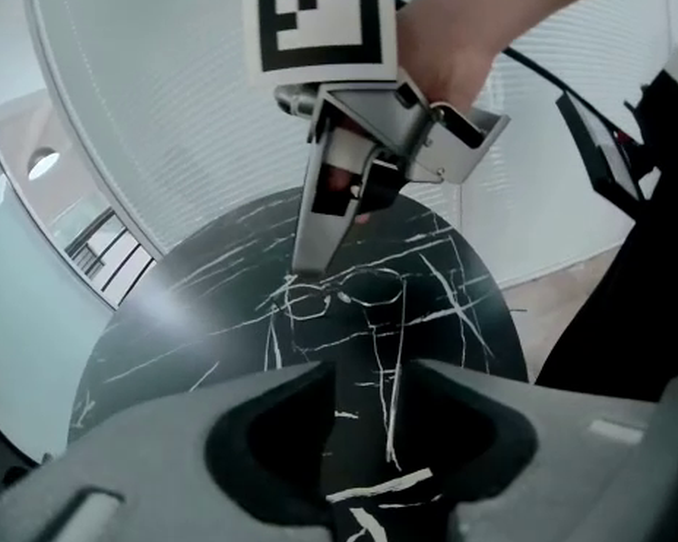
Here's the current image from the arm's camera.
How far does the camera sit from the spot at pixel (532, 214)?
Maybe 57.8 cm.

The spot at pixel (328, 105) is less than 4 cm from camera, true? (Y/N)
N.

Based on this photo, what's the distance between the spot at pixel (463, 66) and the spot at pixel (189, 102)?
approx 66.0 cm

